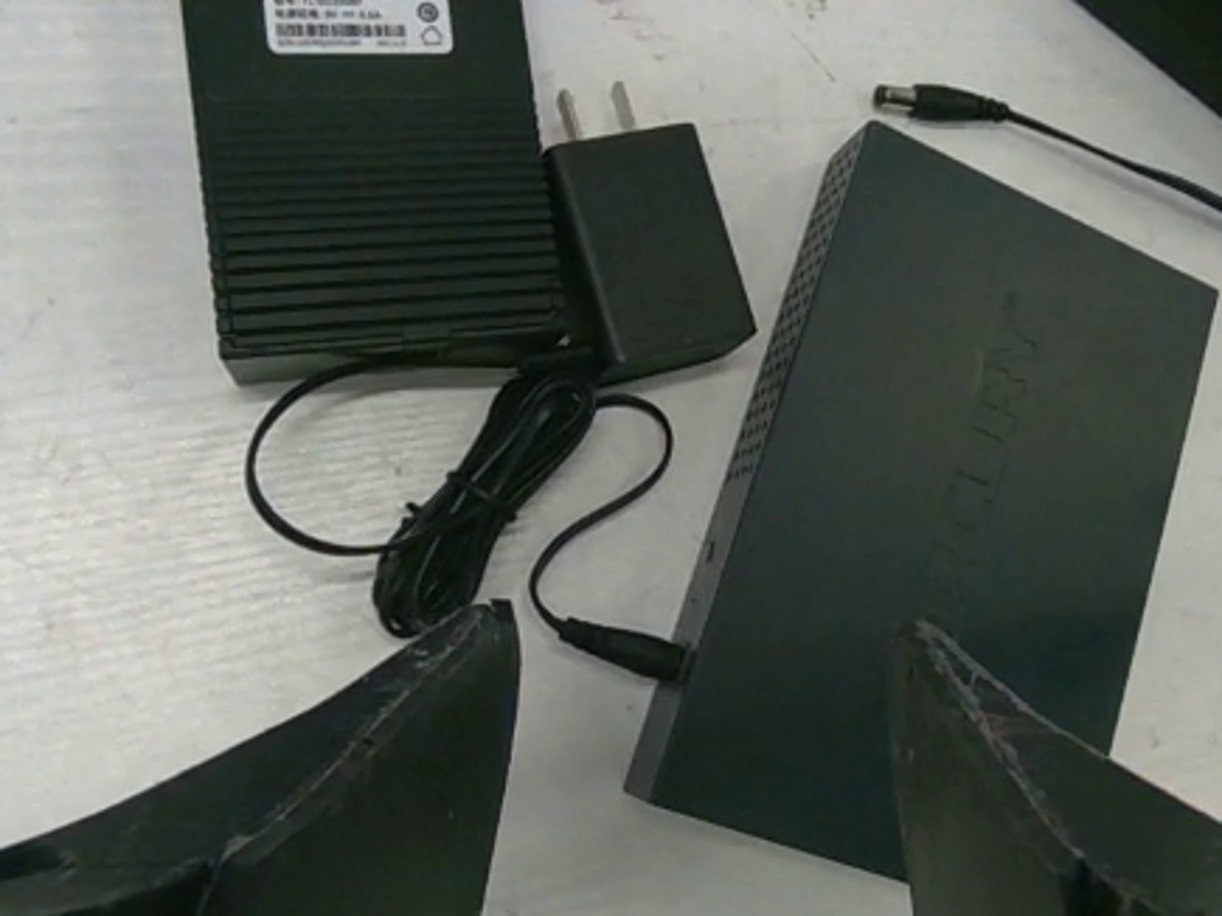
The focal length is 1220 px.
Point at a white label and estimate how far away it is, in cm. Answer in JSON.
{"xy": [344, 7], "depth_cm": 24.3}
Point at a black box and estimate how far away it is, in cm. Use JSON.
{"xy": [948, 493], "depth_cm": 26.9}
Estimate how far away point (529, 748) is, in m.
0.259
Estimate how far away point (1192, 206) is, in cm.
33.1
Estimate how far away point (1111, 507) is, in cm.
28.2
